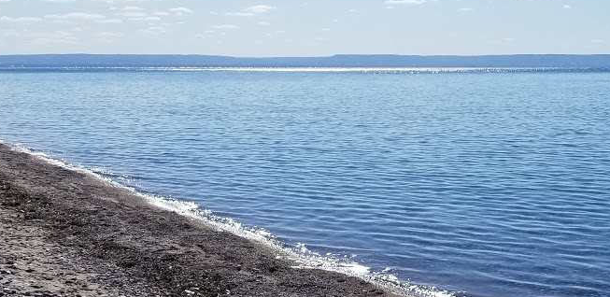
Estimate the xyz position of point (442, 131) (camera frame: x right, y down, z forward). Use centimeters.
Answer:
(797, -100, 5364)

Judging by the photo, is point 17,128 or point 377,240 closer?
point 377,240

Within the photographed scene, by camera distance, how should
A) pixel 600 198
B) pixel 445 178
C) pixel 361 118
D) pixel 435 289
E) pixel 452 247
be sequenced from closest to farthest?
1. pixel 435 289
2. pixel 452 247
3. pixel 600 198
4. pixel 445 178
5. pixel 361 118

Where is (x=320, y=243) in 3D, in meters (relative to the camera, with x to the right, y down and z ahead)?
(0.37, 2.04, 20.22)

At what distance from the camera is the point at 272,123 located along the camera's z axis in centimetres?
6205

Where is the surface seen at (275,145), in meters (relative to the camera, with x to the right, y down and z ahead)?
(-1.31, -0.15, 44.37)

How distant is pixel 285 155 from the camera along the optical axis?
1541 inches

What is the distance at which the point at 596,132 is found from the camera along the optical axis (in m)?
51.6

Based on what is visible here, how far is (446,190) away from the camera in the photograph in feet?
89.2

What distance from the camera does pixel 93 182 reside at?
28.9 meters

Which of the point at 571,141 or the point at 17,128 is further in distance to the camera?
the point at 17,128

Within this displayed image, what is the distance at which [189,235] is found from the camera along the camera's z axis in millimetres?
19549

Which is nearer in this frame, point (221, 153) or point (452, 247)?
point (452, 247)

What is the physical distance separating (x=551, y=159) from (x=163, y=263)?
76.2 feet

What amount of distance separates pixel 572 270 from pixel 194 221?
9.04 meters

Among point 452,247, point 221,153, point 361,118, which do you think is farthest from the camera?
point 361,118

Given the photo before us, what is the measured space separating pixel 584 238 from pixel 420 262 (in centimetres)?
409

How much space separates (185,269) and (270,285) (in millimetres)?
1598

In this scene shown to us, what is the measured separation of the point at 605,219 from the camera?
21.7m

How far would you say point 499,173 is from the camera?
3140 centimetres

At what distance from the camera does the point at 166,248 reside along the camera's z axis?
17889 millimetres

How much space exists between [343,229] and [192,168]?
46.5ft

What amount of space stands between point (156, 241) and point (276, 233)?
141 inches
